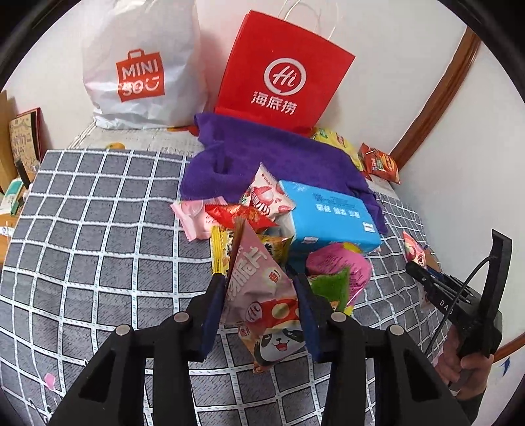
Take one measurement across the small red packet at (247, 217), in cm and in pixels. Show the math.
True span ≈ 6.8 cm
Edge pixels: (208, 213), (272, 221)
Span in the image = √((272 - 208)² + (221 - 213)²) = 64 px
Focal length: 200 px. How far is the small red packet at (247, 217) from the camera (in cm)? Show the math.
Depth = focal length × true span / span in the image = 200 × 6.8 / 64 = 21.2 cm
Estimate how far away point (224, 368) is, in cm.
14.4
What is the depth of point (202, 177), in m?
0.24
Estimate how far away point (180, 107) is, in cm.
30.6
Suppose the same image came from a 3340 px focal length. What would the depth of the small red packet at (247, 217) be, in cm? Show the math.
Depth = focal length × true span / span in the image = 3340 × 6.8 / 64 = 354.9 cm
